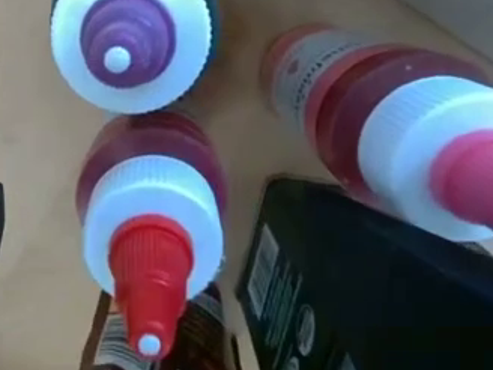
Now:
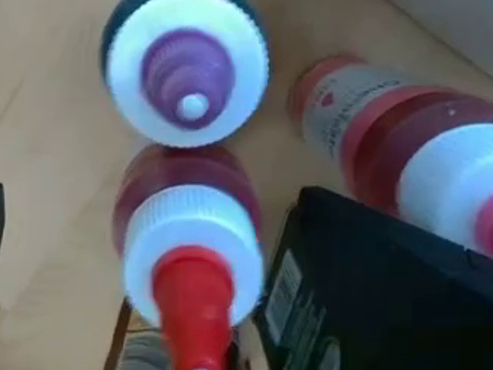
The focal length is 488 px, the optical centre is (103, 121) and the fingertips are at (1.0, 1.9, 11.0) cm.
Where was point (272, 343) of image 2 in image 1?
[255, 317]
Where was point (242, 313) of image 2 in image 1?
[203, 281]
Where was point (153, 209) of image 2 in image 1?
[109, 180]
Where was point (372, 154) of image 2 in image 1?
[331, 115]
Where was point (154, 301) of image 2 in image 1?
[110, 272]
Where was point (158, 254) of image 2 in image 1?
[115, 225]
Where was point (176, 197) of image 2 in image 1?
[132, 167]
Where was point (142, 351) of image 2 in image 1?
[120, 331]
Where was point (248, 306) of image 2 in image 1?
[209, 273]
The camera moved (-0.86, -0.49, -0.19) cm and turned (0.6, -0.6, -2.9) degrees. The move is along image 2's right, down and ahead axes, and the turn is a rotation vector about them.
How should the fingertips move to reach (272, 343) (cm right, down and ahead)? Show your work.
Match in image 1: (255, 317)
Lens distortion: small
Corrected for the turn = (255, 317) rotated by (-0.6, 0.6, 2.9) degrees = (251, 331)
Shift in x = 251 - 272 = -21 px
Pixels from centre = 251 - 103 = 148 px
Depth = (focal length * move right - pixels from centre * move ahead) / shift = (488 * (-0.86) - 148 * (-0.19)) / (-21) = (-419.68 - (-28.12)) / (-21) = -391.56 / (-21) = 18.6 cm
Right of the camera = (x - centre x) * depth / focal length = (272 - 103) * 18.6 / 488 = 6.4 cm
Down from the camera = (y - centre y) * depth / focal length = (343 - 121) * 18.6 / 488 = 8.5 cm
Offset = (right, down, depth) - fingertips = (6.4, 8.5, 18.6) - (1.0, 1.9, 11.0) = (5.4, 6.6, 7.6) cm
Between the fingers? no
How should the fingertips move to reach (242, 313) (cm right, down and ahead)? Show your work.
Match in image 1: (203, 281)
Lens distortion: small
Corrected for the turn = (203, 281) rotated by (-0.6, 0.6, 2.9) degrees = (200, 292)
Shift in x = 200 - 242 = -42 px
Pixels from centre = 200 - 103 = 97 px
Depth = (focal length * move right - pixels from centre * move ahead) / shift = (488 * (-0.86) - 97 * (-0.19)) / (-42) = (-419.68 - (-18.43)) / (-42) = -401.25 / (-42) = 9.6 cm
Right of the camera = (x - centre x) * depth / focal length = (242 - 103) * 9.6 / 488 = 2.7 cm
Down from the camera = (y - centre y) * depth / focal length = (313 - 121) * 9.6 / 488 = 3.8 cm
Offset = (right, down, depth) - fingertips = (2.7, 3.8, 9.6) - (1.0, 1.9, 11.0) = (1.7, 1.9, -1.4) cm
Between the fingers? maybe
